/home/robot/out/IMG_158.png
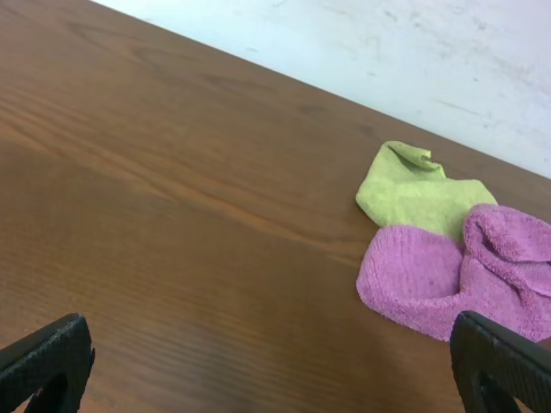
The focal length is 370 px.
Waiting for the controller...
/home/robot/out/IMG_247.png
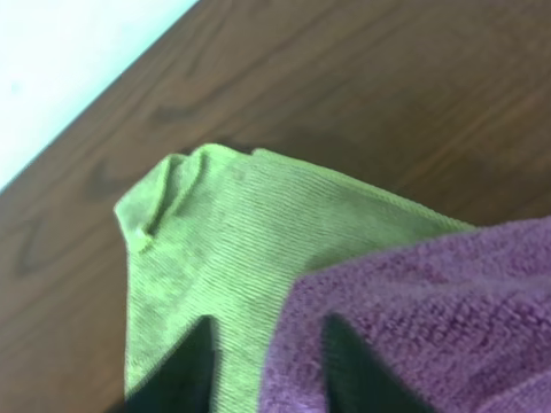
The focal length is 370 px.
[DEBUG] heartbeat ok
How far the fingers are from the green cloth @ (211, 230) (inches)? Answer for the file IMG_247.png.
4.2 inches
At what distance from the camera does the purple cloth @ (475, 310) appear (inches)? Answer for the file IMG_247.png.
4.3 inches
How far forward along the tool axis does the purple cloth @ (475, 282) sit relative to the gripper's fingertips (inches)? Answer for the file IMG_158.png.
7.0 inches
